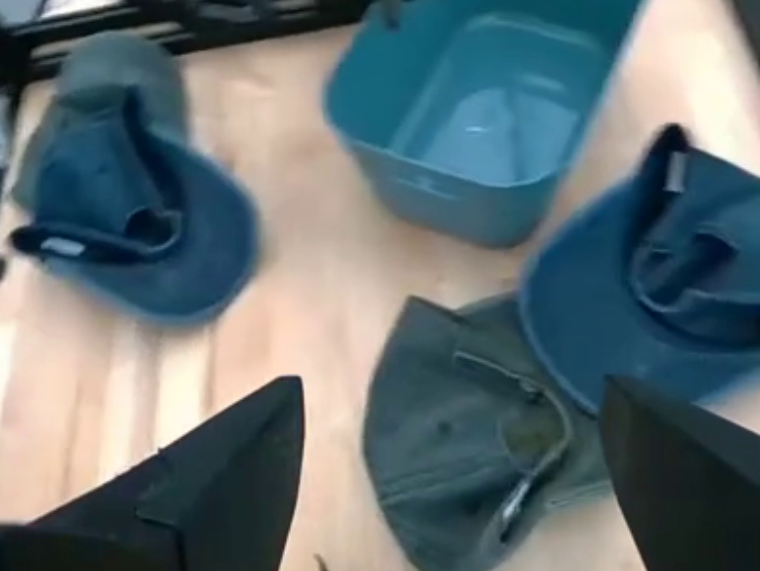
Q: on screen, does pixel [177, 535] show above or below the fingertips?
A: below
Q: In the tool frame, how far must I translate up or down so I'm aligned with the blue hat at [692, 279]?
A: down by 9.9 cm
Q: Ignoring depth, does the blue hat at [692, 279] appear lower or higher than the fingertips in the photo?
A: higher
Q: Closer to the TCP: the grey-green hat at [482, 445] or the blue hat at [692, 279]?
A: grey-green hat
